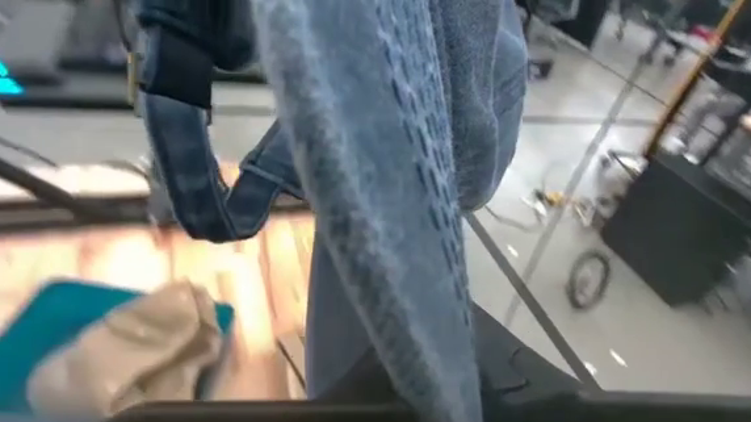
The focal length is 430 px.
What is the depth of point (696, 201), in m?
2.152
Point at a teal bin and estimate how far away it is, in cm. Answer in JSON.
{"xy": [71, 303], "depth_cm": 59.0}
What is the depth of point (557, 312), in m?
2.080
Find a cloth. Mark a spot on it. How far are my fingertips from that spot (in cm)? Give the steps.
Where the fingertips would meet: pixel (434, 312), depth ≈ 10.9 cm
Cloth: pixel (135, 360), depth ≈ 46.5 cm
Ahead = object depth - fingertip depth = 46.5 - 10.9 = 35.6 cm
Right of the fingertips ≈ -29.5 cm
Down from the fingertips ≈ 11.5 cm
Total distance = √(ahead² + right² + down²) = √(35.6² + (-29.5)² + 11.5²) = 47.6 cm
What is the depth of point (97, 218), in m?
0.732
